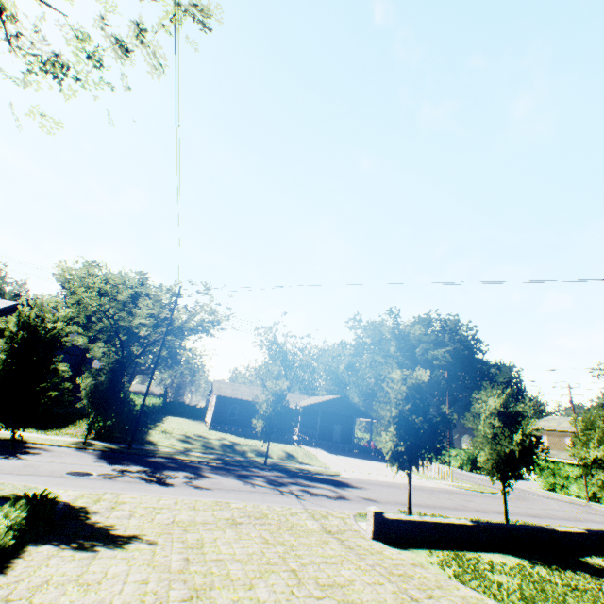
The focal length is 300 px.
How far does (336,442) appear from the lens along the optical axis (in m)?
40.1

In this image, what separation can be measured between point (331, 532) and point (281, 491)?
557cm

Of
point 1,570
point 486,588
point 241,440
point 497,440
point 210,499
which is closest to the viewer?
point 1,570

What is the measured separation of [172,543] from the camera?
777 centimetres

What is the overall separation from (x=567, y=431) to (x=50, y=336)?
63026 millimetres

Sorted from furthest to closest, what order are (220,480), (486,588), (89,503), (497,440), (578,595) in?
(497,440) > (220,480) > (89,503) > (578,595) > (486,588)

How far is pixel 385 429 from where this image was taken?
14930mm

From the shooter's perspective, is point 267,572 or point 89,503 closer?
point 267,572

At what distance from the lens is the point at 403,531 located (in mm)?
11117

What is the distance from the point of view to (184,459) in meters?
20.1

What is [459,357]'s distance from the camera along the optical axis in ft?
255

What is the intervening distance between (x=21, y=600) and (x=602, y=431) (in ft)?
89.8

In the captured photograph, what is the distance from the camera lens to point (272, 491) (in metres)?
15.5

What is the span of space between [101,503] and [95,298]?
2427 centimetres

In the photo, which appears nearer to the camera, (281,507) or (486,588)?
(486,588)

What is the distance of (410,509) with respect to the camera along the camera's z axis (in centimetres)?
1408

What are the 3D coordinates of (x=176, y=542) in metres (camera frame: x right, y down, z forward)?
(-3.26, 6.27, 7.88)

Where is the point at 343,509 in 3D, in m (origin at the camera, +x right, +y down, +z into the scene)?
(1.93, 9.74, 14.20)

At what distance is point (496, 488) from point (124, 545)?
37.2 metres

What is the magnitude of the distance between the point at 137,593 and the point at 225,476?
13243mm

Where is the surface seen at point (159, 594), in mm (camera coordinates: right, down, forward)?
(-2450, 5006, 5176)

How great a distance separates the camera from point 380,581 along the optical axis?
273 inches

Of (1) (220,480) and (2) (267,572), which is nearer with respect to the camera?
(2) (267,572)
